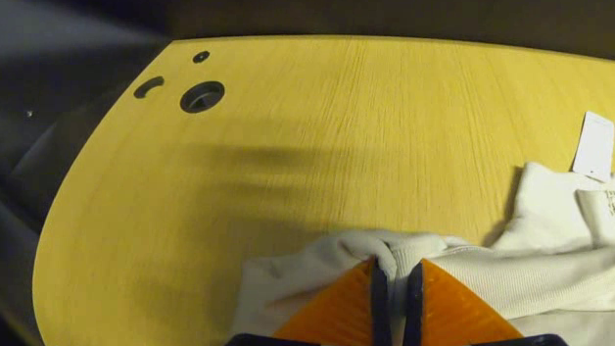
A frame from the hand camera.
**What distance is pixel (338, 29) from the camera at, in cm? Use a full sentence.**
In this image, the depth of pixel (338, 29) is roughly 34.6 cm.

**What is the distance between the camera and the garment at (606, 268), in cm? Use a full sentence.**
Seen from the camera, the garment at (606, 268) lies at a depth of 11.9 cm.

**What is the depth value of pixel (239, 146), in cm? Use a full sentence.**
Pixel (239, 146) is at a depth of 27.8 cm.

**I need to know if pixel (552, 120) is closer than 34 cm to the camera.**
Yes

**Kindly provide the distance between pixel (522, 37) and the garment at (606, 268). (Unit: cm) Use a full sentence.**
In the real scene, pixel (522, 37) and the garment at (606, 268) are separated by 31.7 cm, point to point.

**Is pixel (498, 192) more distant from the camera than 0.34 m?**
No

